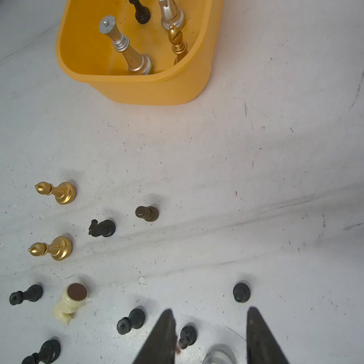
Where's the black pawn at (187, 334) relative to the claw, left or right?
For the black pawn at (187, 334), it's left.
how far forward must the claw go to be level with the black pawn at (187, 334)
Around 0.070 meters to go.
